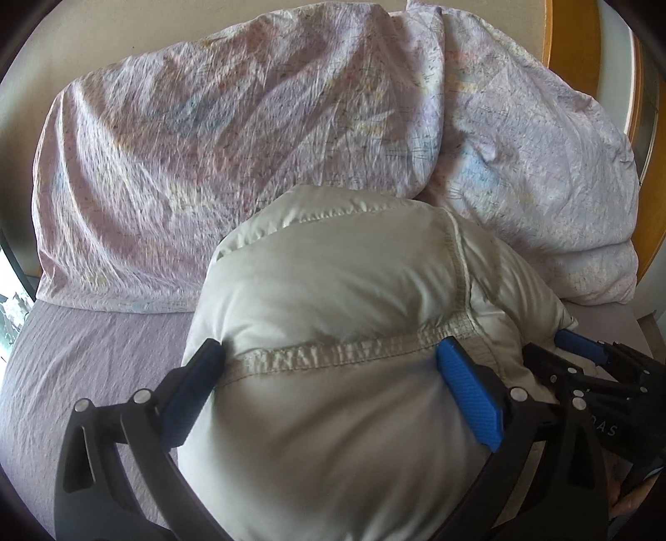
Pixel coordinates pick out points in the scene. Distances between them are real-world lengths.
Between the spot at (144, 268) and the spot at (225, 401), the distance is 19.3 centimeters.
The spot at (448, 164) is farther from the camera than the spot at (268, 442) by 14.6 centimeters.
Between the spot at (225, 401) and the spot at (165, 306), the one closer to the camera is the spot at (225, 401).
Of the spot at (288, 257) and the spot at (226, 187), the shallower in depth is the spot at (288, 257).
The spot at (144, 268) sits 20.4 centimeters from the camera.
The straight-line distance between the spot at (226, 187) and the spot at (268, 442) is 17.0 centimeters.
